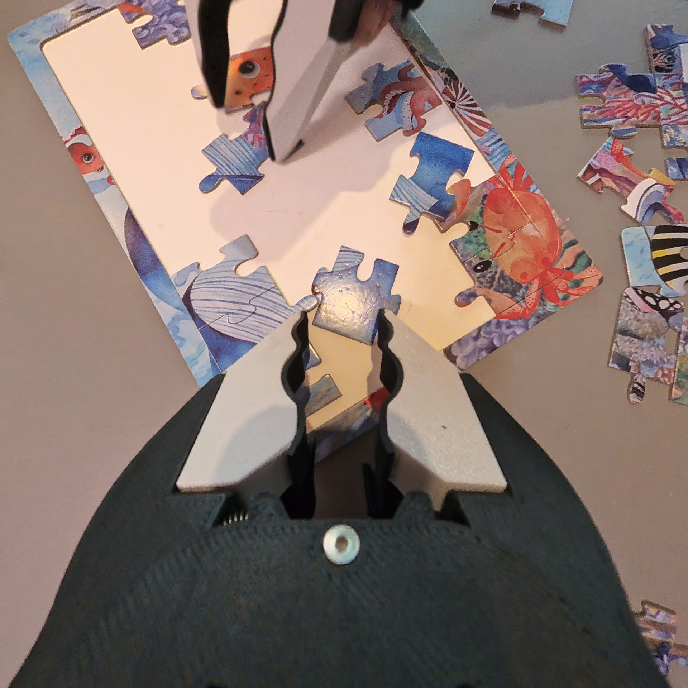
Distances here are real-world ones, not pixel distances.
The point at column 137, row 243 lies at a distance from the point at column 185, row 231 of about 2.6 cm.
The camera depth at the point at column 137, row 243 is 15.7 cm.
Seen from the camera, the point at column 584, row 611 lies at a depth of 4.5 cm.
